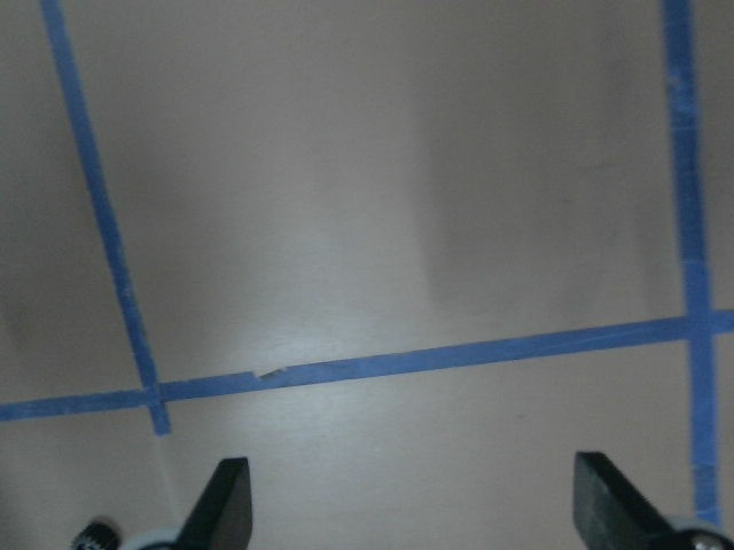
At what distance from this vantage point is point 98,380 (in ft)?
0.913

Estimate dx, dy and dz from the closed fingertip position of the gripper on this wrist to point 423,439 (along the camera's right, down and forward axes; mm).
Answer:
(13, 22, 98)

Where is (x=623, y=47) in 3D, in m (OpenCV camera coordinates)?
(0.097, -0.087, 0.206)

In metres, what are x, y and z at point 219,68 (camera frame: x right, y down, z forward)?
(-0.067, -0.089, 0.232)

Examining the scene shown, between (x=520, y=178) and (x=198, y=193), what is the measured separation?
0.474ft

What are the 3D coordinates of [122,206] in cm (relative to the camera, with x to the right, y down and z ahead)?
(-12.0, -3.1, 25.3)

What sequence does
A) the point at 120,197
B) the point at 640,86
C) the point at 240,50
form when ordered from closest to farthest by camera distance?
the point at 640,86, the point at 240,50, the point at 120,197

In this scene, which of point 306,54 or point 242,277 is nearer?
point 306,54

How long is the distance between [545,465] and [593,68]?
17.8 centimetres

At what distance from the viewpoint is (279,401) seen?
26.5 cm

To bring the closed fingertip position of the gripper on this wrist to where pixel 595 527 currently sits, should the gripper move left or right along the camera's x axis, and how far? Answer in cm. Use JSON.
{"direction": "right", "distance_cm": 4.4}

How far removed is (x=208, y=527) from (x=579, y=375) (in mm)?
181

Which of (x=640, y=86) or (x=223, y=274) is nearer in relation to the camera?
(x=640, y=86)

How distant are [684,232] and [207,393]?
23.3 centimetres

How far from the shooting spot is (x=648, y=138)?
0.212 metres

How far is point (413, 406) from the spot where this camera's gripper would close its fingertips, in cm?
9.5

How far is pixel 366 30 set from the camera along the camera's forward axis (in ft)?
0.718

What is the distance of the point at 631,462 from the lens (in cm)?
24.4

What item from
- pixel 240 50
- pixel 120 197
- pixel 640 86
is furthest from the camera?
pixel 120 197

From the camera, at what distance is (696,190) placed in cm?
21.4

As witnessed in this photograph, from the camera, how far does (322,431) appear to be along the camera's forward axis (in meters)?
0.265

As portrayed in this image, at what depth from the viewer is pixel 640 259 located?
8.79 inches

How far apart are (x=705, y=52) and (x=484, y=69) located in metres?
0.084

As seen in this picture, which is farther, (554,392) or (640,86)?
(554,392)

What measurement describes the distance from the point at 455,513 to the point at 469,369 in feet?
0.256

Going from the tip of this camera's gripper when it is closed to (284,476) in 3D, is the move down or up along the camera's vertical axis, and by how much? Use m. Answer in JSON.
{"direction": "down", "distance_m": 0.046}

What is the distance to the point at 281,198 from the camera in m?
0.241
